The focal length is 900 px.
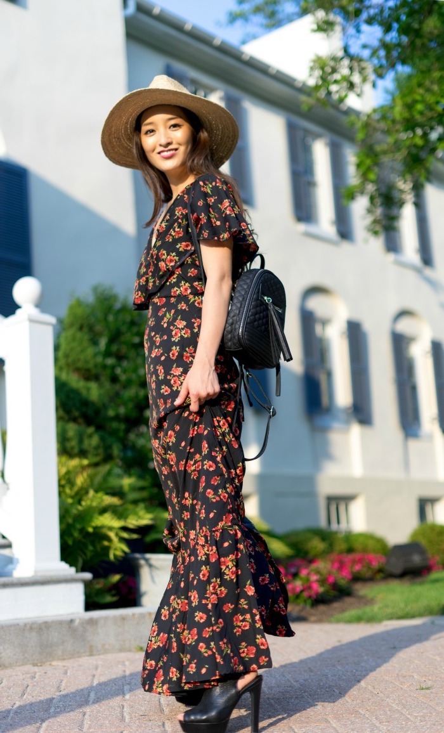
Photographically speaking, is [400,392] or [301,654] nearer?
[301,654]

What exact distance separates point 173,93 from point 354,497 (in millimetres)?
11335

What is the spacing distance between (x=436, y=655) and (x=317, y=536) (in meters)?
7.14

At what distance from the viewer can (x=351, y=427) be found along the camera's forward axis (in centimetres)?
1406

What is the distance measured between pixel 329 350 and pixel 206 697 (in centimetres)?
1183

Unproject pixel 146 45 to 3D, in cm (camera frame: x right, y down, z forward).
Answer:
(-101, -427, 1195)

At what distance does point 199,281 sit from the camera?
10.2ft

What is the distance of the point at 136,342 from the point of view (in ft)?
28.2

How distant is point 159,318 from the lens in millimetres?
3125

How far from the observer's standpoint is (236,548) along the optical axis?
2871 mm

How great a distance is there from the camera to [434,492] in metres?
15.7

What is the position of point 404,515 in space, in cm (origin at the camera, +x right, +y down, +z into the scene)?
(300, 244, 1473)

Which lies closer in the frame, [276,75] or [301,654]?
[301,654]

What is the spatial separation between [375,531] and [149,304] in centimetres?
1145

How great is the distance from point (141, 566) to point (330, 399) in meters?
8.40

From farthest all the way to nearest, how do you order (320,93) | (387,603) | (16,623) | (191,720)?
(320,93) → (387,603) → (16,623) → (191,720)

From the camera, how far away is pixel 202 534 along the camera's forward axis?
113 inches

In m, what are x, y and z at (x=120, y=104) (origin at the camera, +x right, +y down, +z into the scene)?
(-0.37, -0.96, 3.30)

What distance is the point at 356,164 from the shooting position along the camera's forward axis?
8.84 metres

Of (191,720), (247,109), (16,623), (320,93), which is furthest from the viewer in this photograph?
(247,109)

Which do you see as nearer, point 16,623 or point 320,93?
point 16,623

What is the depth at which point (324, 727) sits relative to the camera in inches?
107

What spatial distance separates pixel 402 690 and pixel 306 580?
5.40 metres
